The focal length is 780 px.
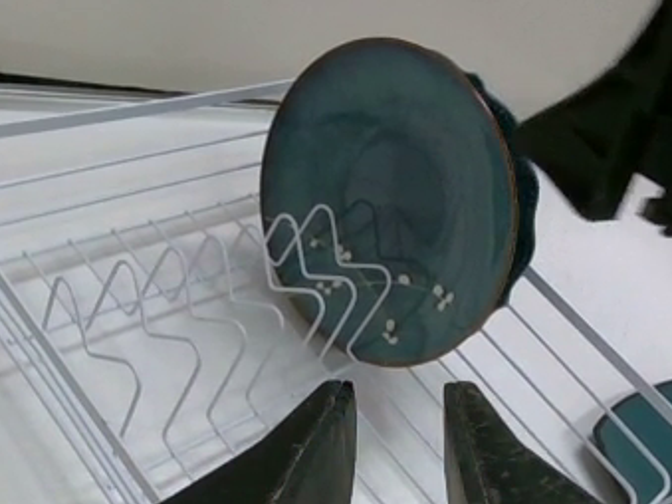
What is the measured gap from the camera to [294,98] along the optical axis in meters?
0.544

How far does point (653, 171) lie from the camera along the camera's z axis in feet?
1.034

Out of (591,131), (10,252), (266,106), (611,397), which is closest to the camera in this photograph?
(591,131)

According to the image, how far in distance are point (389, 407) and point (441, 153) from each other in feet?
0.628

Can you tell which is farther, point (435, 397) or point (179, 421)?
point (435, 397)

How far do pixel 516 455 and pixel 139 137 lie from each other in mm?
613

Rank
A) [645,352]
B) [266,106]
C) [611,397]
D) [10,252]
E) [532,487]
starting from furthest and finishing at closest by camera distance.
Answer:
[266,106]
[645,352]
[611,397]
[10,252]
[532,487]

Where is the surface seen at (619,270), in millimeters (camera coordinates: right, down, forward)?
(290, 19, 769)

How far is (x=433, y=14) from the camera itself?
785 millimetres

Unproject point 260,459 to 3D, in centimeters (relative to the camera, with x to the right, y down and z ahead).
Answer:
(-1.0, 2.7, 10.2)

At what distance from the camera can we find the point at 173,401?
0.499 m

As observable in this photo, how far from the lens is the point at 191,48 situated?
71.4cm

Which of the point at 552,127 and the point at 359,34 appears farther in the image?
the point at 359,34

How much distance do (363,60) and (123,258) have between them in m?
0.221

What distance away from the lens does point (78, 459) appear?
451mm

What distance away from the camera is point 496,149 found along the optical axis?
1.443 feet

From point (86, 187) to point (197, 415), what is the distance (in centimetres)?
21.3

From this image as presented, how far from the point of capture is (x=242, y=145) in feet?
2.328

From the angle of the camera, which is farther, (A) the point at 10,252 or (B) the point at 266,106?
(B) the point at 266,106

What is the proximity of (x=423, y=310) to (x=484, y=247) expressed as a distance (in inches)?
2.54

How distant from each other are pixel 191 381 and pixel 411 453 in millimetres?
156

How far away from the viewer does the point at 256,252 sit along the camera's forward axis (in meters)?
0.619

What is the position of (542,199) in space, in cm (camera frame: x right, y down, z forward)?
(22.0, -5.6, 81.5)
